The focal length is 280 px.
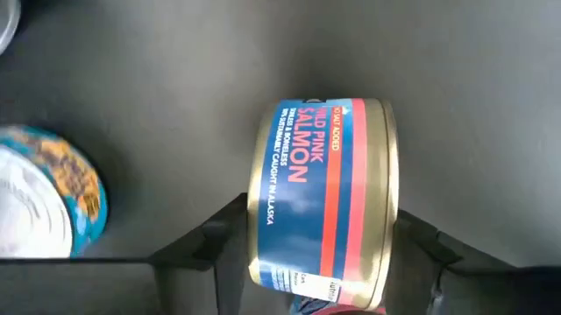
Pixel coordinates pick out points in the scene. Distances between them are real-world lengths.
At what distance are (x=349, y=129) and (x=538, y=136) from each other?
5.44 inches

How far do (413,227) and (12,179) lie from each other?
17.8cm

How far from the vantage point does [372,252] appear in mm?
81

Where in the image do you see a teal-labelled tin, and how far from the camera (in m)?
[44,192], 0.138 m

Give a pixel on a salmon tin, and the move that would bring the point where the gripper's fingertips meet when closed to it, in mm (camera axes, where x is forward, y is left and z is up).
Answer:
(320, 201), offset (-28, -1, 7)

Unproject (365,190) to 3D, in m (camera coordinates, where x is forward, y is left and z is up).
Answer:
(0.081, -0.023, -0.009)

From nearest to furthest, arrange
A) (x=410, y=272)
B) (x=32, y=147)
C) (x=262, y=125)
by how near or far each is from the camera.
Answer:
(x=410, y=272)
(x=262, y=125)
(x=32, y=147)

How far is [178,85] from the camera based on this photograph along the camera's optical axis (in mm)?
152

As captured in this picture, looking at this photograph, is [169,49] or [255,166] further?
[169,49]

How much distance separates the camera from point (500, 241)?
173 mm

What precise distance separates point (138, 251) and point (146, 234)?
1.4 centimetres

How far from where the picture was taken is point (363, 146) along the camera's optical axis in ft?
0.276

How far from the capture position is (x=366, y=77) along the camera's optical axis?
14.8cm

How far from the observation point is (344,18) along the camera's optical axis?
0.140 m

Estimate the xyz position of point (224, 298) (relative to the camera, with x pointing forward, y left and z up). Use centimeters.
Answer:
(6.7, 1.4, -3.3)

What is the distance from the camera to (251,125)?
0.517ft

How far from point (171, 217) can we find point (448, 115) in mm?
171

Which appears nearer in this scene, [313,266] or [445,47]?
[313,266]

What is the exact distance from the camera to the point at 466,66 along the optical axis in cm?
14.5
